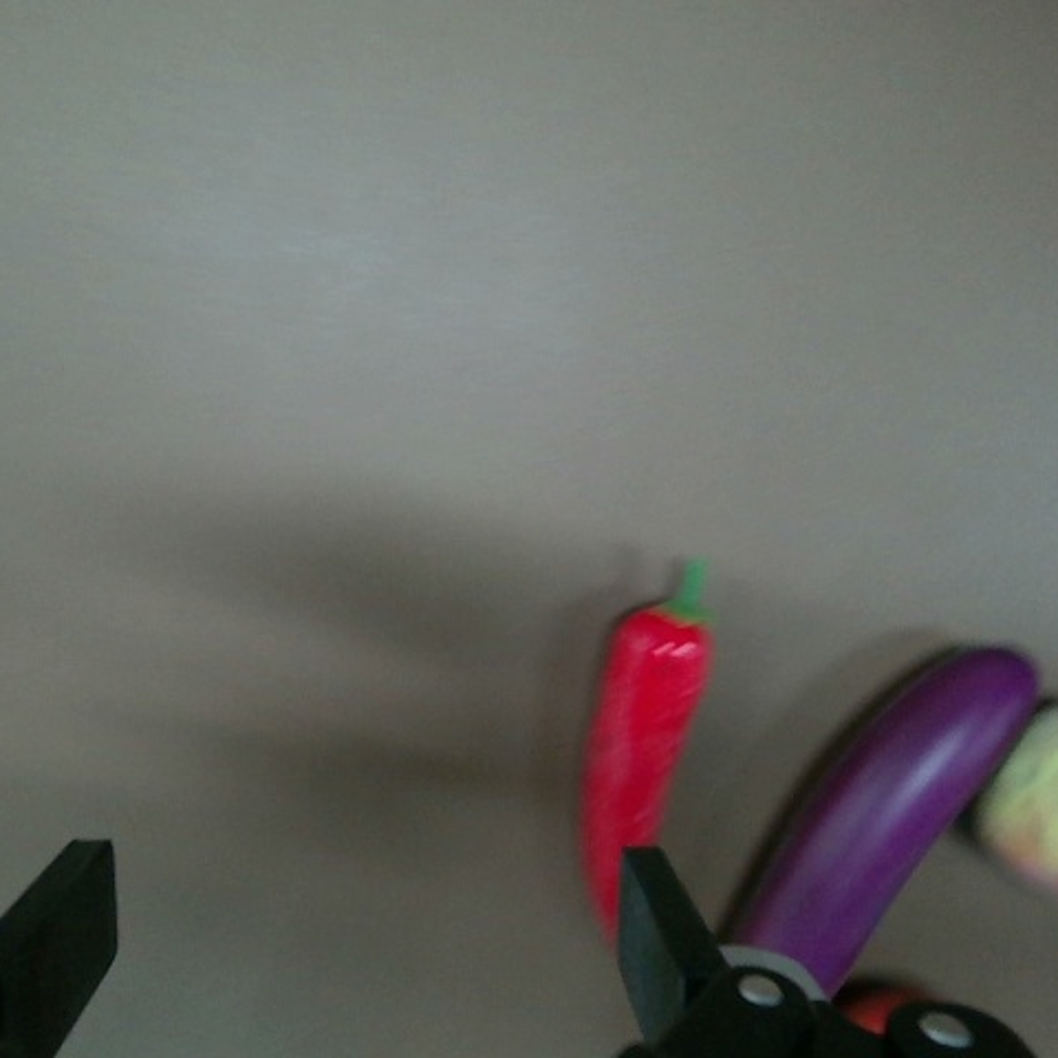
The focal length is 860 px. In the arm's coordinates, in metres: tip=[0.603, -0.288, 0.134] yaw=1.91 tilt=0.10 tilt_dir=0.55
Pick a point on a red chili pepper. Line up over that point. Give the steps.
Red chili pepper: pixel (660, 651)
Going straight down, the gripper lands at: (385, 640)
Offset right in the picture ≈ 0.091 m
Offset up in the picture ≈ 0.001 m
Picture right, in the arm's axes = (cos(yaw), sin(yaw)) = (cos(1.91), sin(1.91)) = (-0.333, 0.943)
Picture up, in the arm's axes = (-sin(yaw), cos(yaw)) = (-0.943, -0.333)
Move = offset right × picture right + offset up × picture up = 0.091 × (-0.333, 0.943) + 0.001 × (-0.943, -0.333) = (-0.031, 0.085) m
Goal = tip + move = (0.603, -0.288) + (-0.031, 0.085) = (0.572, -0.203) m
Length of the move = √((-0.031)² + 0.085²) = 0.090 m
Lined up before the move (within 0.02 m)? 0.090 ≥ 0.02, so no
